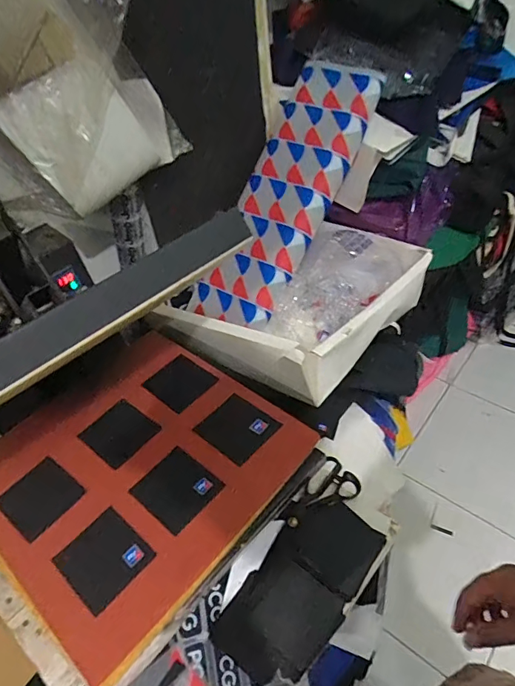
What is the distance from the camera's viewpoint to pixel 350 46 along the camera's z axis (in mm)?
929

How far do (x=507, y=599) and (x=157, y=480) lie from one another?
424mm

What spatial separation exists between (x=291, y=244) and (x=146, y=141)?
31.0 cm

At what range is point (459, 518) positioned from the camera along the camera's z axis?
4.197 feet

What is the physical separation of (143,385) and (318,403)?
294 millimetres

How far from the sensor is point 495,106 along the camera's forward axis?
3.504 feet

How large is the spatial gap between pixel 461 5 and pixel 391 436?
89.4cm

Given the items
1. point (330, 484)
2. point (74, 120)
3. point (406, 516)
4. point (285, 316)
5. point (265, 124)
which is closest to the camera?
point (74, 120)

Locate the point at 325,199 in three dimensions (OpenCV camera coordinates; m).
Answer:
(0.129, -0.274, 0.884)

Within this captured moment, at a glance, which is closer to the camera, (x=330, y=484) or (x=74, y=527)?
(x=74, y=527)

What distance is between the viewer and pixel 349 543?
68.0cm

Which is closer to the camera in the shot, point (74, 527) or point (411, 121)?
point (74, 527)

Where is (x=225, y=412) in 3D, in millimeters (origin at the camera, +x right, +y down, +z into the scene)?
(-48, 104, 691)

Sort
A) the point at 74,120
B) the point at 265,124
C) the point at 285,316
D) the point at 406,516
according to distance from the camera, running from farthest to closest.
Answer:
the point at 406,516
the point at 265,124
the point at 285,316
the point at 74,120

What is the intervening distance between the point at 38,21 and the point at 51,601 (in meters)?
0.686

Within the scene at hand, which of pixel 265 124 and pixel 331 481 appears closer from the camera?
pixel 331 481

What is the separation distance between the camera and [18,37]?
0.566m

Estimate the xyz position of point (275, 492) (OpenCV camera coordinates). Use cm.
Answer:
(2.5, 20.0, 61.8)

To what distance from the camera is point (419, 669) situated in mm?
1035

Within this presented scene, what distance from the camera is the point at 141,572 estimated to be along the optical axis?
1.792ft

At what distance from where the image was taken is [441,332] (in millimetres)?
1567

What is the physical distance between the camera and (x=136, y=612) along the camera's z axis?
1.708ft

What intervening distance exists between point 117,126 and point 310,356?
1.493 feet
